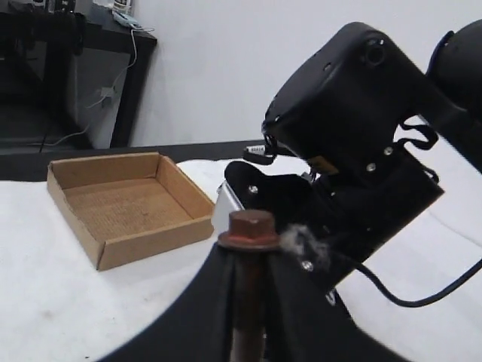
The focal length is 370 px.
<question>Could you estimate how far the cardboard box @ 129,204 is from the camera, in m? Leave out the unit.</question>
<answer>0.488</answer>
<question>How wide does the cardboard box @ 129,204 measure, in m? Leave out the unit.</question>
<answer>0.166</answer>
